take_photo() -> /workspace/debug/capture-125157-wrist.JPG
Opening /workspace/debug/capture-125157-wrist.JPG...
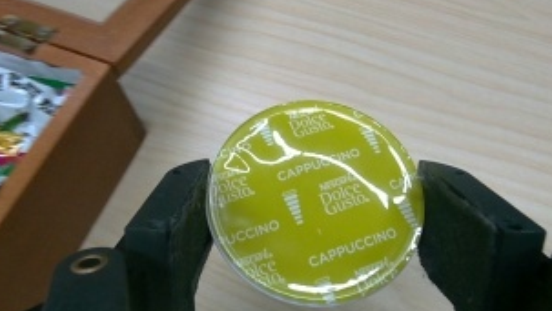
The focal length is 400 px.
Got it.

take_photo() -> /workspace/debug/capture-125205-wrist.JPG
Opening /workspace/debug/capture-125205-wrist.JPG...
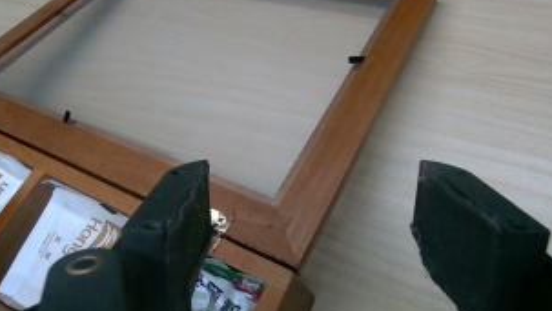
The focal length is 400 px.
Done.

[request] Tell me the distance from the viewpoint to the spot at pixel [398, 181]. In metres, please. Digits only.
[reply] 0.193
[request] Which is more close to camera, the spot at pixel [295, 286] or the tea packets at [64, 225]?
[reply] spot at pixel [295, 286]
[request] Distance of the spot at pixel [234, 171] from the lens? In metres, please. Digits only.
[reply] 0.217
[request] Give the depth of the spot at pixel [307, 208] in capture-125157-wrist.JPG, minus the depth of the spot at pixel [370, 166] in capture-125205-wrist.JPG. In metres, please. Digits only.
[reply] -0.120
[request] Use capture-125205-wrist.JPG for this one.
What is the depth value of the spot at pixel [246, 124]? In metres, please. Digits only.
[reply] 0.230
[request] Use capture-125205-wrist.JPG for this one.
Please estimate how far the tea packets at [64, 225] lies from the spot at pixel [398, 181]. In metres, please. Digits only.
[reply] 0.156
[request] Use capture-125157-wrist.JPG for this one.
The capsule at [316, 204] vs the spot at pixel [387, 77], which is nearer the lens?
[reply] capsule at [316, 204]
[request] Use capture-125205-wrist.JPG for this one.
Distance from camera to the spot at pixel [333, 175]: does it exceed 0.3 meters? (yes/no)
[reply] No.
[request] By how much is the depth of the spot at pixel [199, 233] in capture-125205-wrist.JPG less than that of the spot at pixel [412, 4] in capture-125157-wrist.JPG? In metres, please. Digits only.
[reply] 0.146
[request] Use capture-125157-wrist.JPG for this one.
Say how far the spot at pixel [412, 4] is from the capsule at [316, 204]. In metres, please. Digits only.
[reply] 0.194
